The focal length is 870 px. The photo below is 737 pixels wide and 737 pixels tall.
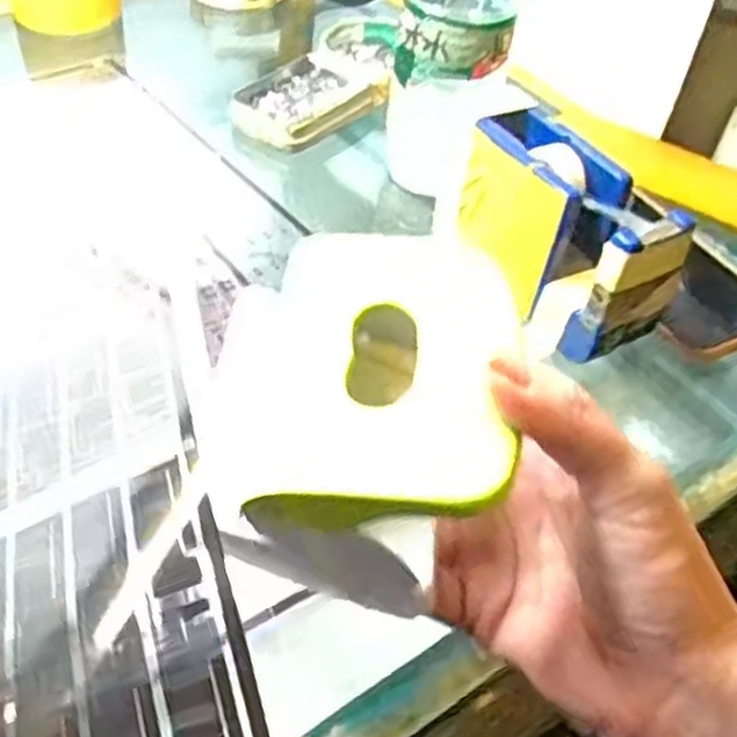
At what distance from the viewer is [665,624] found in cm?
24.1

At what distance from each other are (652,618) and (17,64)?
26.33 inches

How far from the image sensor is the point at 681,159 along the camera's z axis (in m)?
0.602

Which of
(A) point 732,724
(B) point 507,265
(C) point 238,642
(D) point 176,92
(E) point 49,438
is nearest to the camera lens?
(C) point 238,642

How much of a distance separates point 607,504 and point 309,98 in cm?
44.4

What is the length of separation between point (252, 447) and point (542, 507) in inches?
3.95

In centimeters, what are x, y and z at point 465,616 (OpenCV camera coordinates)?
(3.2, 8.1, 28.5)

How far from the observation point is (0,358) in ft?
1.033

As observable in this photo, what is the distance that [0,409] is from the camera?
11.67 inches

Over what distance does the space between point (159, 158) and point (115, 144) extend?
46mm

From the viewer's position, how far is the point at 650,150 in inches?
24.06

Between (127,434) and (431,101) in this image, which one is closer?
(127,434)

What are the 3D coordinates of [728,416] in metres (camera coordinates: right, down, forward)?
(0.275, 0.037, 0.677)

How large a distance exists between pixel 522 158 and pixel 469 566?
0.229 m

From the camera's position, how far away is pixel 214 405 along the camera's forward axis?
261 millimetres

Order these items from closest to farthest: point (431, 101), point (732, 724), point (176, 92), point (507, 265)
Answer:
1. point (732, 724)
2. point (507, 265)
3. point (431, 101)
4. point (176, 92)

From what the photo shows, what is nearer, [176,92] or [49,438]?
[49,438]

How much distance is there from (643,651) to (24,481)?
0.190 meters

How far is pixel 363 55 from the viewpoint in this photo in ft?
2.164

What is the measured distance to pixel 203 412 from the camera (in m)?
0.260

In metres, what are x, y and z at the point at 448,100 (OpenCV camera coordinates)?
(0.048, -0.162, 0.532)

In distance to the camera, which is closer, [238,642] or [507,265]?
[238,642]

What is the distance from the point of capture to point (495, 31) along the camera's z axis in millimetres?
478
